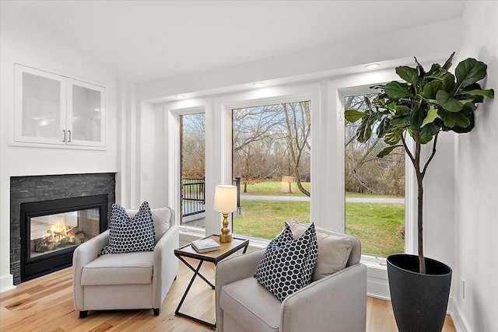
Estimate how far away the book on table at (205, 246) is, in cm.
244.0
